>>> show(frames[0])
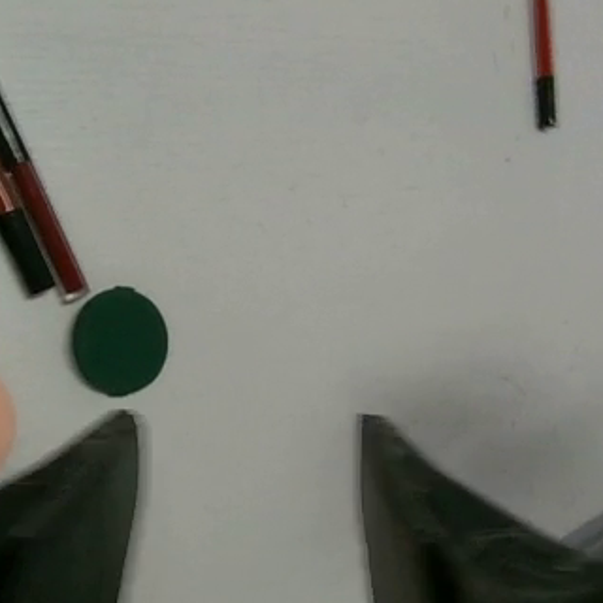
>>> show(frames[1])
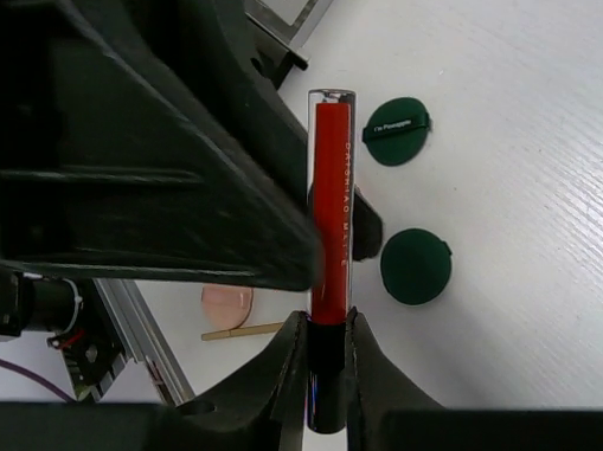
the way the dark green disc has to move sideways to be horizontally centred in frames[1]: left.
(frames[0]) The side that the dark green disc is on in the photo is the left.
